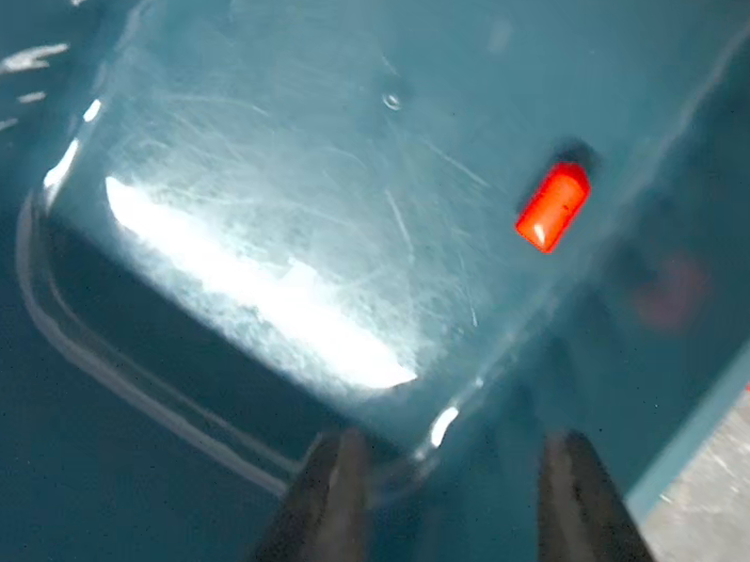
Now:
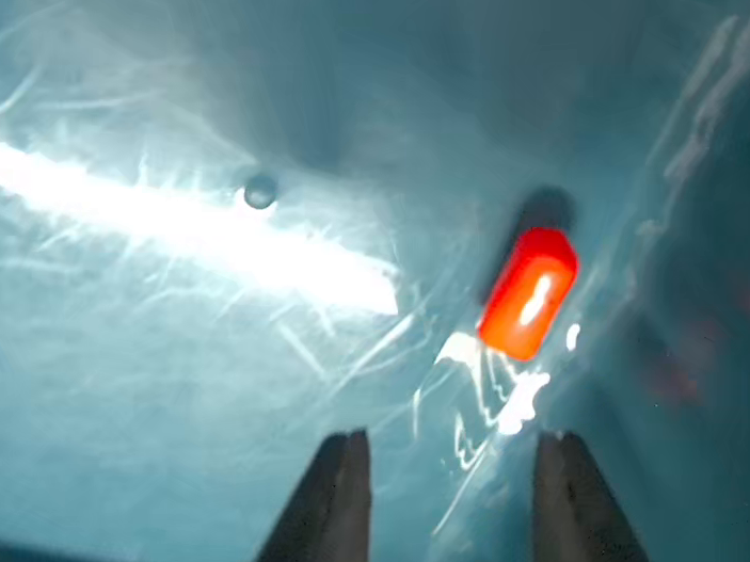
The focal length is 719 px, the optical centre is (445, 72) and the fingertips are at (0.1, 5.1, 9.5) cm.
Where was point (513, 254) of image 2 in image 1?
[546, 179]
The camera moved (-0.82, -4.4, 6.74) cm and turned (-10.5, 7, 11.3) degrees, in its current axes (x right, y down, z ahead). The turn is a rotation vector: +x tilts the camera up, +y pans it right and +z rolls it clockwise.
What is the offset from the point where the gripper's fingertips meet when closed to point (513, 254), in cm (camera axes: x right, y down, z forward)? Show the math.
Same point in image 1: (546, 179)
Lens distortion: small
With the camera's turn undone = (546, 179) rotated by (10.5, -7, -11.3) degrees = (463, 34)
Parallax in y = 34 - 254 = -220 px
Pixels from centre = 34 - 72 = -38 px
Depth = (focal length * move down - pixels from centre * move ahead) / parallax = (719 * (-4.4) - (-38) * 6.74) / (-220) = (-3163.6 - (-256.12)) / (-220) = -2907.48 / (-220) = 13.2 cm
Right of the camera ≈ 1.3 cm
Down from the camera ≈ 3.1 cm
From the fingertips = (right, down, depth) - fingertips = (1.3, 3.1, 13.2) - (0.1, 5.1, 9.5) = (1.2, -2.0, 3.7) cm
Between the fingers? no
